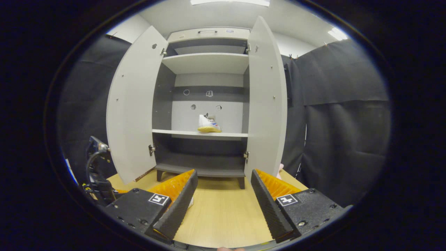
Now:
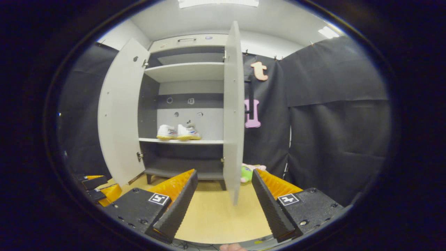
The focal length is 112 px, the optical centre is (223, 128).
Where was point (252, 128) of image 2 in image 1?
hidden
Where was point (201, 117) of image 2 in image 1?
[220, 110]
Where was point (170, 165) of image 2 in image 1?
[184, 161]
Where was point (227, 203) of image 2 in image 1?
[245, 202]
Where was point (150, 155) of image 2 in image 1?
[162, 149]
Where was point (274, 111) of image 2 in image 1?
[291, 109]
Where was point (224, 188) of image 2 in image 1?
[243, 186]
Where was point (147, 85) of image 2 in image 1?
[164, 74]
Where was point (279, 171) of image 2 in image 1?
[292, 171]
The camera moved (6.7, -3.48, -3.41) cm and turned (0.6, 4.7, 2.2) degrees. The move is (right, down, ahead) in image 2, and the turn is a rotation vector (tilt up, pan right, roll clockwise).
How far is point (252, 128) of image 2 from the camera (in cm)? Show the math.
Same point in image 1: hidden, so can't triangulate
Depth by eye ~ 104.5 cm
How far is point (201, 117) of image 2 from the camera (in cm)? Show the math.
Same point in image 1: (220, 110)
Lens distortion: small
With the camera's turn undone = (220, 110) rotated by (-0.6, -4.7, -2.2) degrees = (210, 111)
Shift in x = 210 - 201 = 9 px, too small to triangulate
Depth by eye ~ 75.6 cm
